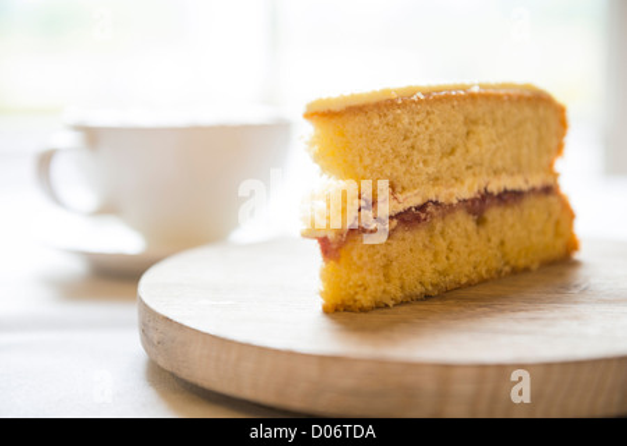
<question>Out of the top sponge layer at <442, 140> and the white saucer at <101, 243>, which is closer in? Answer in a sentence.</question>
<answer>I'd say the top sponge layer.</answer>
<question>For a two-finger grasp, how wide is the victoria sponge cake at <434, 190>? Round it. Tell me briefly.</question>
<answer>10 cm</answer>
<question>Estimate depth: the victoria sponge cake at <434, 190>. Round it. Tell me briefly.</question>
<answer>Maybe 42 cm.</answer>
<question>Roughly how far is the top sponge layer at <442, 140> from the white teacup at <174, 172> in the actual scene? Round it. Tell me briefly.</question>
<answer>12 cm or so.</answer>
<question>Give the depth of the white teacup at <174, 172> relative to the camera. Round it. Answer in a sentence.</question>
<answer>It's roughly 49 cm from the lens.</answer>
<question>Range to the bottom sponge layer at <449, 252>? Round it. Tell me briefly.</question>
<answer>Roughly 43 cm from the viewpoint.</answer>
